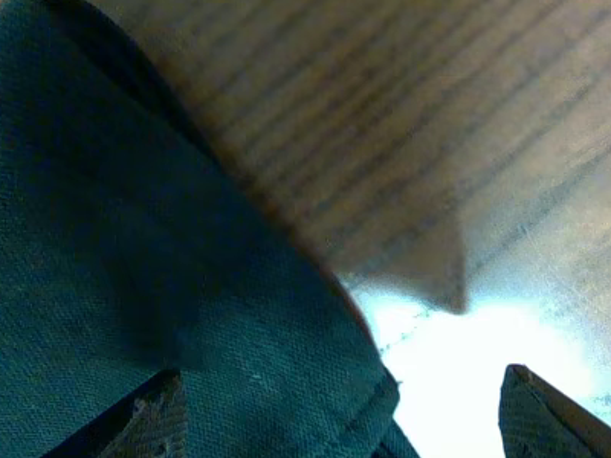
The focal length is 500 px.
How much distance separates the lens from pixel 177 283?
10.8 centimetres

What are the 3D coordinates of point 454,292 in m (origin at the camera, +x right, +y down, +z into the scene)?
(0.033, 0.014, 0.109)

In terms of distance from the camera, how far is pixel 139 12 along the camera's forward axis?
0.319 ft

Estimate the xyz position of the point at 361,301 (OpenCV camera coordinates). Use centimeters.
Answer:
(1.3, 1.6, 11.1)

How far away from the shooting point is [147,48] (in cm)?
9.9

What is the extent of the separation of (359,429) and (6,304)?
0.267 feet

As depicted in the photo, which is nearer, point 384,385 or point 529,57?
point 529,57

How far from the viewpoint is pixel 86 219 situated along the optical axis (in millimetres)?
105

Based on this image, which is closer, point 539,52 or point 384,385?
point 539,52

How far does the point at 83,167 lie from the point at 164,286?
0.029 meters

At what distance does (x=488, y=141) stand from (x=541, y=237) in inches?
0.97

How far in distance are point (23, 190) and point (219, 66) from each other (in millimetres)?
46

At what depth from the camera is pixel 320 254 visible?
0.108 m

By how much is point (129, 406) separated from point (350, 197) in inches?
2.22

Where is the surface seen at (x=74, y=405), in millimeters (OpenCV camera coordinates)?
(-51, 40, 114)

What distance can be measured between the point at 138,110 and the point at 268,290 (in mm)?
44

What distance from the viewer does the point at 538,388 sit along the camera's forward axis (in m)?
0.081

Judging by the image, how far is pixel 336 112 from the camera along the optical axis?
10.0 centimetres

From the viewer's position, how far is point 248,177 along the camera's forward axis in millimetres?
105

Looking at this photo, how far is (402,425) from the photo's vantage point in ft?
0.391
